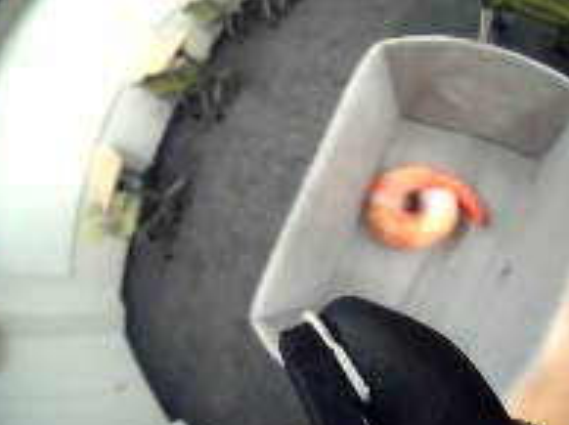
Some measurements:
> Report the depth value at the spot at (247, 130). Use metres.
roughly 1.542 metres
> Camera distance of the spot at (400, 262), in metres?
roughly 0.271 metres
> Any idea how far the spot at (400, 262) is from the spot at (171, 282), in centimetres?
roughly 182.9 centimetres
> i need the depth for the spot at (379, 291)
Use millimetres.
roughly 277 millimetres
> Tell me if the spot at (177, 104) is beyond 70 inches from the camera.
yes
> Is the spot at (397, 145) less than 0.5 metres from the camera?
yes
